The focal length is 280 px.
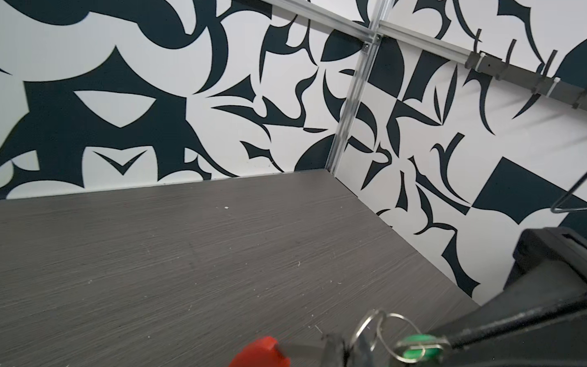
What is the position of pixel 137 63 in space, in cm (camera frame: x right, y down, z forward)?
(-27.7, -20.5, 57.8)

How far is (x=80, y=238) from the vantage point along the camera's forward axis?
51.5cm

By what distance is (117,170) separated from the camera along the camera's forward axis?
2.127 ft

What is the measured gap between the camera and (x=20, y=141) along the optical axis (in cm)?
55.2

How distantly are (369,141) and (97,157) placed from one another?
0.678 m

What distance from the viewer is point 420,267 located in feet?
2.061

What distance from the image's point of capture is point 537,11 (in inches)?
19.28

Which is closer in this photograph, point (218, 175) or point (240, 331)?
point (240, 331)

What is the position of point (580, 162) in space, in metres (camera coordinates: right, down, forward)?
(0.562, -0.039, 0.448)

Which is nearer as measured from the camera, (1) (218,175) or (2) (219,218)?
(2) (219,218)

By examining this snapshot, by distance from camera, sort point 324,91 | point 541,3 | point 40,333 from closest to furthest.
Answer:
1. point 40,333
2. point 541,3
3. point 324,91

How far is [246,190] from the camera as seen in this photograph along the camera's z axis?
2.423 ft

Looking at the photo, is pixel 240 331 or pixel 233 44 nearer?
pixel 240 331

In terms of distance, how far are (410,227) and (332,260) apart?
32.4 cm

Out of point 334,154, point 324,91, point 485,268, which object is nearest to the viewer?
point 485,268

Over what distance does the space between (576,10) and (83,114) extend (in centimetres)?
92.9

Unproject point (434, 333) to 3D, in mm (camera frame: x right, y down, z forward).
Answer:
(56, 56, 99)

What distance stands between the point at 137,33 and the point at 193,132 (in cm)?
20.1

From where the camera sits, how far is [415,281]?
585 millimetres

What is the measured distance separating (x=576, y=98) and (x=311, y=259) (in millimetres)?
586

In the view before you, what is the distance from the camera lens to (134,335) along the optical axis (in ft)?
1.302

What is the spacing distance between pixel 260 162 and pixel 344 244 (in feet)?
1.133

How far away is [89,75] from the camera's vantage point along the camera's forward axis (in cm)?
55.4
